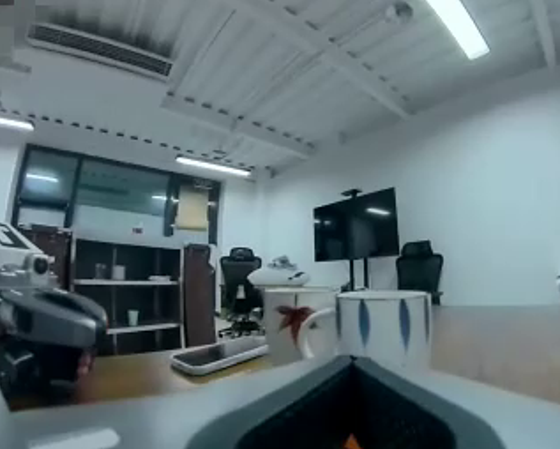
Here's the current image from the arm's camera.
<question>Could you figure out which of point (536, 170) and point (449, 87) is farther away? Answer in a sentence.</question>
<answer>As for point (536, 170) and point (449, 87), the farther away is point (449, 87).</answer>
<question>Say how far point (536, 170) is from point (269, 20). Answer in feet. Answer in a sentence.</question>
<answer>Point (536, 170) and point (269, 20) sit about 8.8 ft from each other.</answer>
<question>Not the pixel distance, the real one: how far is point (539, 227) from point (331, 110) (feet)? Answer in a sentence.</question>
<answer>Measured in 3D, the distance from point (539, 227) to point (331, 110) is 9.4 ft.</answer>
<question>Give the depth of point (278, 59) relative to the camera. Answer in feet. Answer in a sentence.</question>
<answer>In this image, the depth of point (278, 59) is roughly 8.6 ft.</answer>
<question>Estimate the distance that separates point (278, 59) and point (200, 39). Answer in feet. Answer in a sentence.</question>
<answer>The direct distance between point (278, 59) and point (200, 39) works out to 2.7 ft.</answer>
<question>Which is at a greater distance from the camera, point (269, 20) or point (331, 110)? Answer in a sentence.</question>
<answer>Of point (269, 20) and point (331, 110), the more distant from the viewpoint is point (331, 110).</answer>
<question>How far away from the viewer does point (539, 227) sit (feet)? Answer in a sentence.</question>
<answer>In camera coordinates, point (539, 227) has a depth of 5.2 ft.</answer>
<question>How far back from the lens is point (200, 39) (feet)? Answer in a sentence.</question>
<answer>Point (200, 39) is at a depth of 7.9 ft.</answer>
